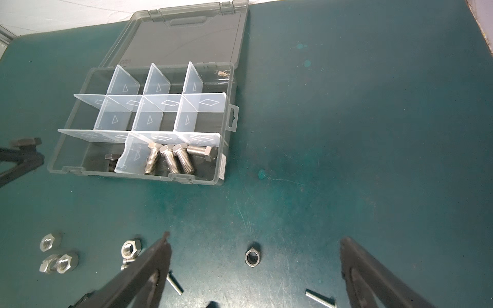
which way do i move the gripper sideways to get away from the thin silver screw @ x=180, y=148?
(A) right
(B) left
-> A
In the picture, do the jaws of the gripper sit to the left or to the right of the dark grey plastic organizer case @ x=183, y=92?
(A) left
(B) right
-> B
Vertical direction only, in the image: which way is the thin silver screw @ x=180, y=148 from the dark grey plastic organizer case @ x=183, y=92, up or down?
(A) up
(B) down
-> B
